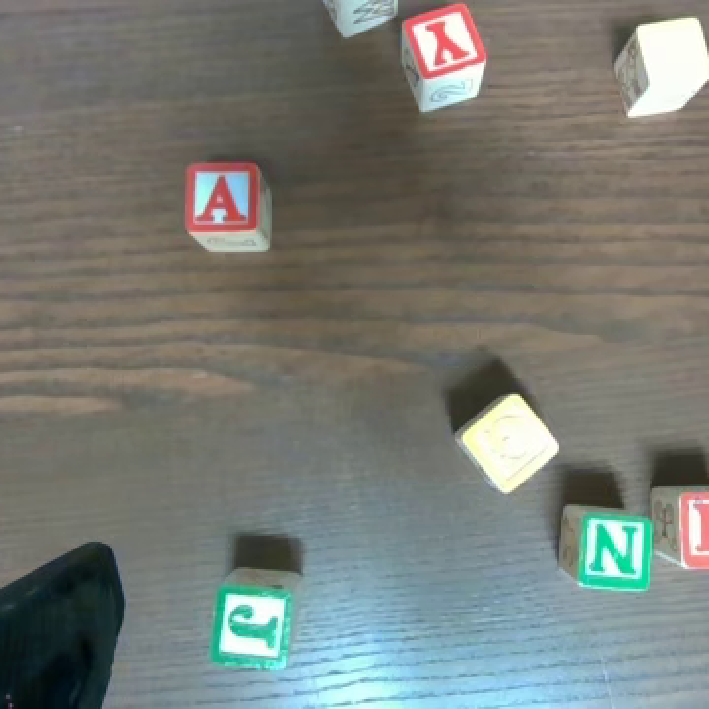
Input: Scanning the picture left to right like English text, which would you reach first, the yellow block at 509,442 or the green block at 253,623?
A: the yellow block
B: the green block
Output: B: the green block
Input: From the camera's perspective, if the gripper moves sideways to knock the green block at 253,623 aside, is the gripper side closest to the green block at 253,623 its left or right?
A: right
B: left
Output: B: left
